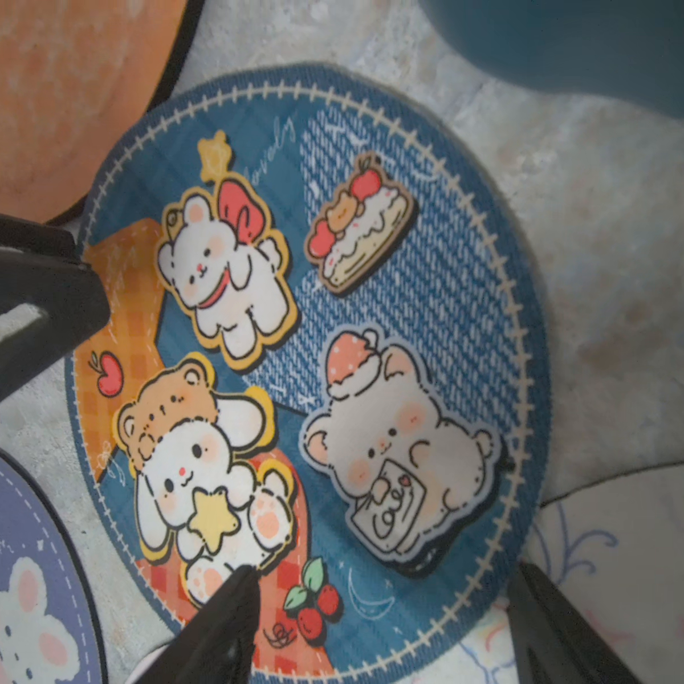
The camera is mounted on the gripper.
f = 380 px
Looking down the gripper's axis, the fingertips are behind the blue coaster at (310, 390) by 3.8 cm.
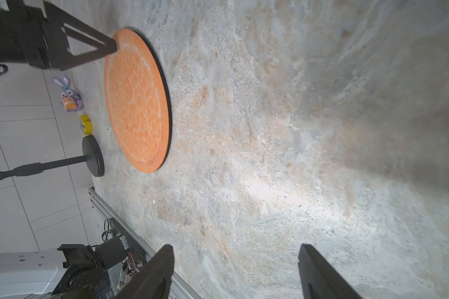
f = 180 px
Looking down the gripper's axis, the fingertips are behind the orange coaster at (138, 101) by 23.1 cm.
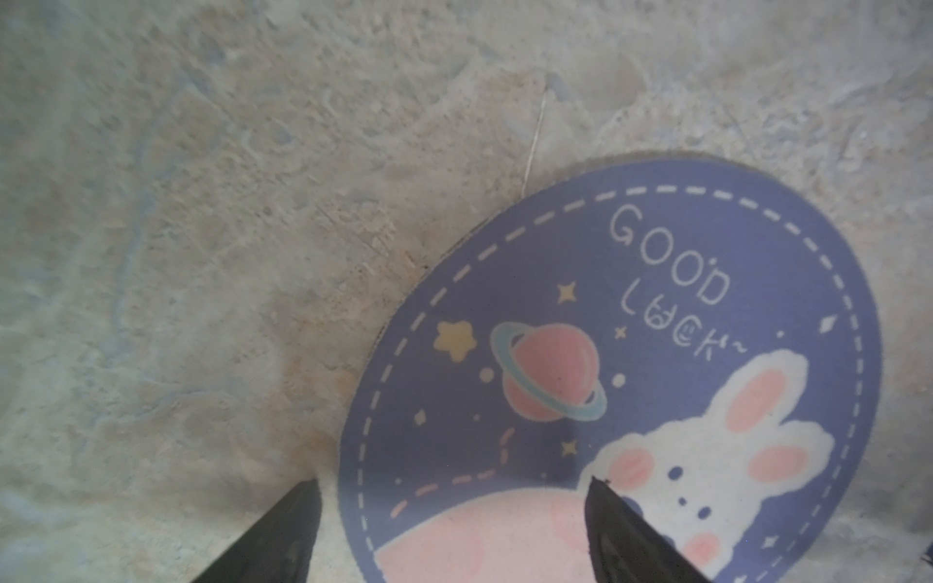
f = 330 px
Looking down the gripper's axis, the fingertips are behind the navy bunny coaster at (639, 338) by 1.4 cm.
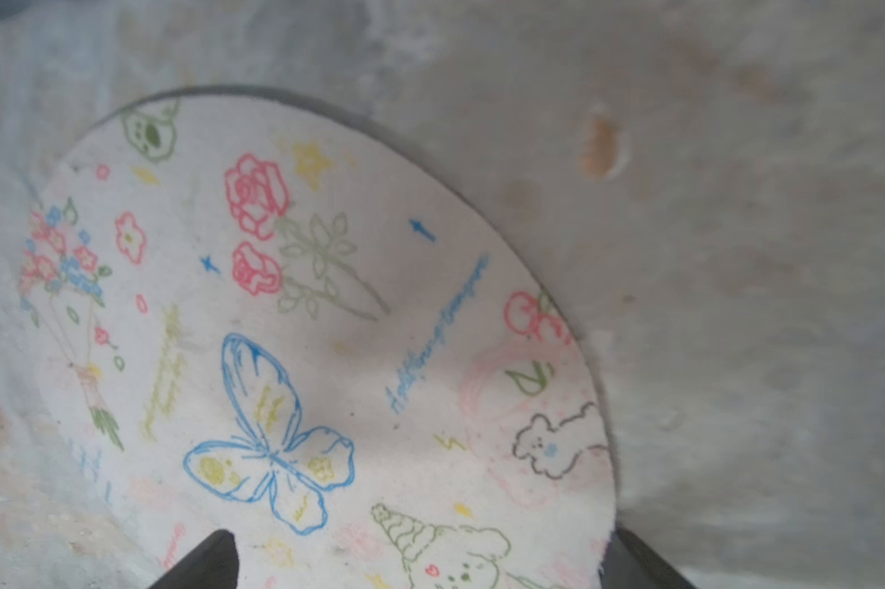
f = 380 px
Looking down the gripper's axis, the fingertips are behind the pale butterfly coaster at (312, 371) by 2.2 cm.
